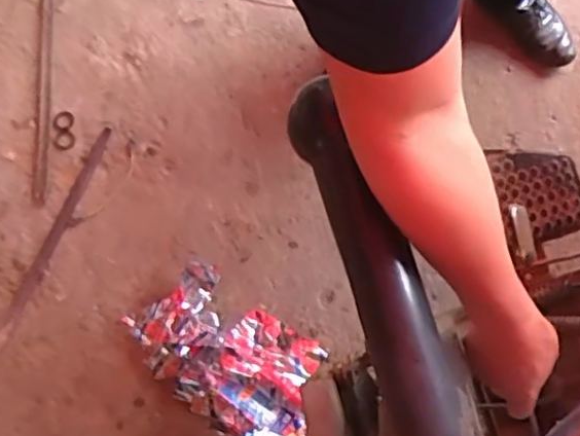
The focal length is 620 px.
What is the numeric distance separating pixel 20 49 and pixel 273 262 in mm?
671

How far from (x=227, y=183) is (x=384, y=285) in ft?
2.723

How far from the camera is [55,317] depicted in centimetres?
126.1

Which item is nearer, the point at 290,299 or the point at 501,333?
the point at 501,333

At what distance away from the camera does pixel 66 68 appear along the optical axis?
134.8cm

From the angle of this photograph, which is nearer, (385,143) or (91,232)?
(385,143)

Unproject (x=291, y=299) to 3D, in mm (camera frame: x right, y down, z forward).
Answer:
(9, 162, 1224)

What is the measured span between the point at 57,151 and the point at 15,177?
0.295 feet

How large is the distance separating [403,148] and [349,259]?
0.127 m

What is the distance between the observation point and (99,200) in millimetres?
1306

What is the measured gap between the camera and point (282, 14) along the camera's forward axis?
1378 millimetres

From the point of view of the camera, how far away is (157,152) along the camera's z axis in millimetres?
1334

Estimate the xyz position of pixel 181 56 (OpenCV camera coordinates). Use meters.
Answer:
(-0.214, -0.333, 1.360)

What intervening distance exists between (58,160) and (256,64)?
1.433 ft

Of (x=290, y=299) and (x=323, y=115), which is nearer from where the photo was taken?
(x=323, y=115)

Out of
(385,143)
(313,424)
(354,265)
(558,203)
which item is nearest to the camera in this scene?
(385,143)

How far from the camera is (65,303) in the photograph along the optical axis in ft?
4.139

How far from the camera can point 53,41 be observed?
4.488ft

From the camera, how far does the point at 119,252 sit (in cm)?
127.6

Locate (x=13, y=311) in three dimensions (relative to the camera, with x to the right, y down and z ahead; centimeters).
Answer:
(-50.2, 17.7, 125.3)

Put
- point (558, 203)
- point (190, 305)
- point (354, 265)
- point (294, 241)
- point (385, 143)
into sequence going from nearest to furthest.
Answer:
point (385, 143)
point (354, 265)
point (558, 203)
point (190, 305)
point (294, 241)

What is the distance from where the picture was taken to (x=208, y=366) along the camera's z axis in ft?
3.883

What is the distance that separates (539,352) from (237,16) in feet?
3.484
